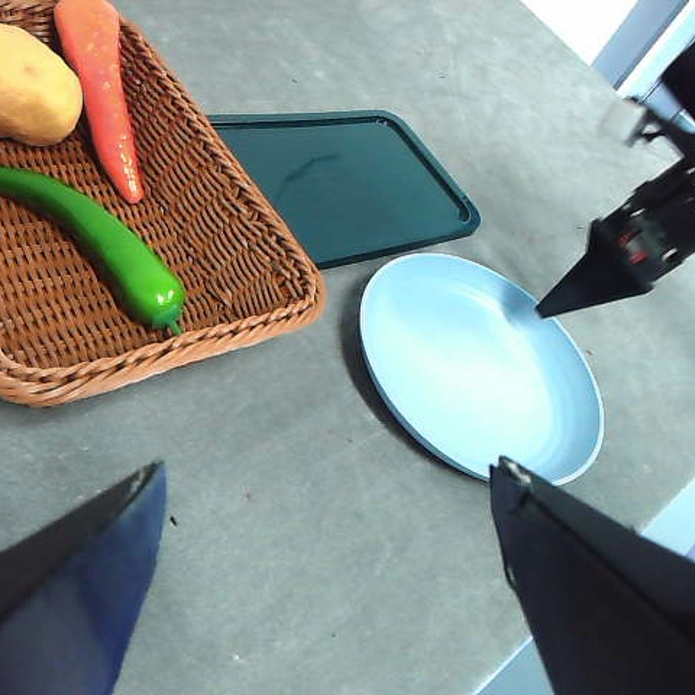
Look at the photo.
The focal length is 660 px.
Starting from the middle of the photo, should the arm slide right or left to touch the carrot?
Left
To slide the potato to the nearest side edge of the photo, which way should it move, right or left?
Left
